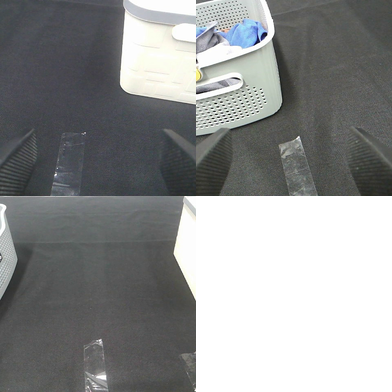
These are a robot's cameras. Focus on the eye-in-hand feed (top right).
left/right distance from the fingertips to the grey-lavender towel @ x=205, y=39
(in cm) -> 17.9cm to the left to line up with the grey-lavender towel @ x=205, y=39.
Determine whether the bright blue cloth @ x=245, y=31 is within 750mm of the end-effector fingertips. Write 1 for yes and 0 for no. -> 1
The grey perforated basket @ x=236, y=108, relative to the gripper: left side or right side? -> Going by the photo, left.
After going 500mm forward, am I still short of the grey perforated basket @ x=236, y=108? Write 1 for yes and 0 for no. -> 0
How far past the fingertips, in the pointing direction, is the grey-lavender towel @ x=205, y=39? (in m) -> 0.356m in the pointing direction.
